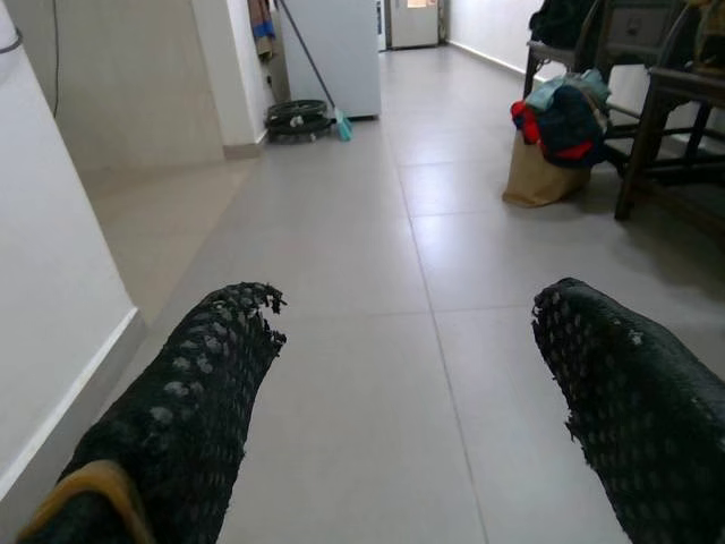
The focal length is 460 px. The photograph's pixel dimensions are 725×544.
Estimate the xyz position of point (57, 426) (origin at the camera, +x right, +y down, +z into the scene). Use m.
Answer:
(-0.525, 0.274, 0.790)

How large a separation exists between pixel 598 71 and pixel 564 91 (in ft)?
0.62

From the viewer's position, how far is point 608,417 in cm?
7.4

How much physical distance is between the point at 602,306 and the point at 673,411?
0.079 ft

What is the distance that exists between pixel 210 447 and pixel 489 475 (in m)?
0.78

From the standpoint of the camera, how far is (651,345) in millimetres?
69

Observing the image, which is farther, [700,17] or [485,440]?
[700,17]

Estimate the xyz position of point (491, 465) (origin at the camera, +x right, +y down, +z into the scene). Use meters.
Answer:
(0.208, 0.325, 0.756)

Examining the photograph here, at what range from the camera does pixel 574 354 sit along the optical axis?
84 mm

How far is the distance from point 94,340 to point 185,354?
98.5cm

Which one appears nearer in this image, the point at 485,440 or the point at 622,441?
the point at 622,441

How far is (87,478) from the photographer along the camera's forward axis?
0.178 ft

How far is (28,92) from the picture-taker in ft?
2.57

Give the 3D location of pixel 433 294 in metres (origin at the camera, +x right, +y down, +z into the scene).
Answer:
(0.173, 0.069, 1.157)

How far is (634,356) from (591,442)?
0.070ft

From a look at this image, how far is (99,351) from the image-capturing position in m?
0.92

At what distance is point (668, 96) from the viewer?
3.973ft

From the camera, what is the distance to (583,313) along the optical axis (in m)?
0.08

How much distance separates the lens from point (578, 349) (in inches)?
3.27

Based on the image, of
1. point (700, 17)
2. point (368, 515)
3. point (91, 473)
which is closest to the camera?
point (91, 473)

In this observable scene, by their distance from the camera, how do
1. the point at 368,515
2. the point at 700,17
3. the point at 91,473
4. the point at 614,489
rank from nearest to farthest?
the point at 91,473
the point at 614,489
the point at 368,515
the point at 700,17
